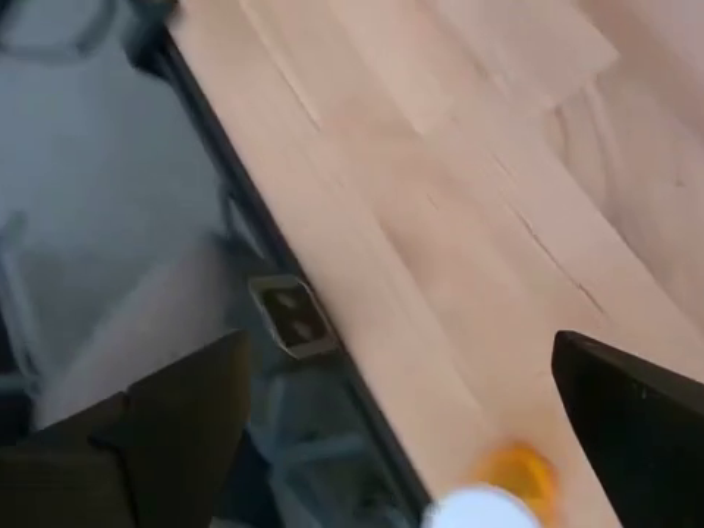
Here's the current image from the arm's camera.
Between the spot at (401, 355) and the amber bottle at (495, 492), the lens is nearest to the amber bottle at (495, 492).
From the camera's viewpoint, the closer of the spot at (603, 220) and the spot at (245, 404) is the spot at (245, 404).
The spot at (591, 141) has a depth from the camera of 21.0 cm.
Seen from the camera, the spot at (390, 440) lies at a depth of 25.8 cm.
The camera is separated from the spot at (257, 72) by 30.9 cm.
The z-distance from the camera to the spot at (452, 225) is 24.2 cm.
